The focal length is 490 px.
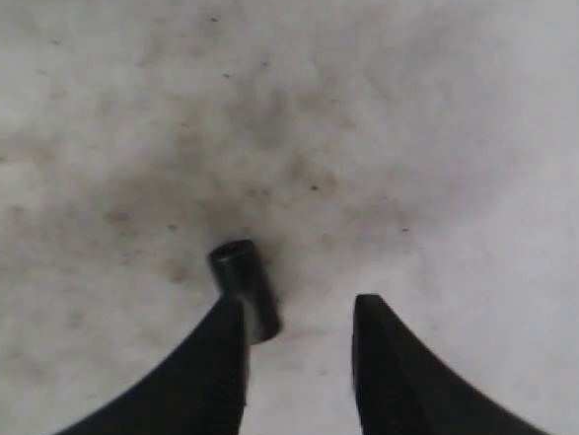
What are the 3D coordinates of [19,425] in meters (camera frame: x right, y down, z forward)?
(-0.092, 0.071, 0.173)

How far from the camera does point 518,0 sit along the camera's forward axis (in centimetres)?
20.1

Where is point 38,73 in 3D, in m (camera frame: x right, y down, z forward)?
(-0.080, -0.046, 0.156)

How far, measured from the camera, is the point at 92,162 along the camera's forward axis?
164mm

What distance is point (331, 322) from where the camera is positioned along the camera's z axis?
0.648 feet

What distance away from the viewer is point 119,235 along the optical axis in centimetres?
17.1

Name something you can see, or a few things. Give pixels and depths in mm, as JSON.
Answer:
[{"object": "sleeve", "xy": [244, 288], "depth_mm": 171}]

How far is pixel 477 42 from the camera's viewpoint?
19.8 cm

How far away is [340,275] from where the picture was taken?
0.196m

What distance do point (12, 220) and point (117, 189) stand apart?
0.034m

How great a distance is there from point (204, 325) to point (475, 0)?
17.4 centimetres

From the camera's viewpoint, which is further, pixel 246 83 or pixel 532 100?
pixel 532 100

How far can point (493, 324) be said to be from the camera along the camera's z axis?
0.218m

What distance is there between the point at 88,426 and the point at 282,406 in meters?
0.142

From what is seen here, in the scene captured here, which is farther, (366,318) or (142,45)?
(142,45)

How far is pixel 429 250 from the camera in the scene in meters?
0.205

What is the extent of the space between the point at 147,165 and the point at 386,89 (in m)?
0.095
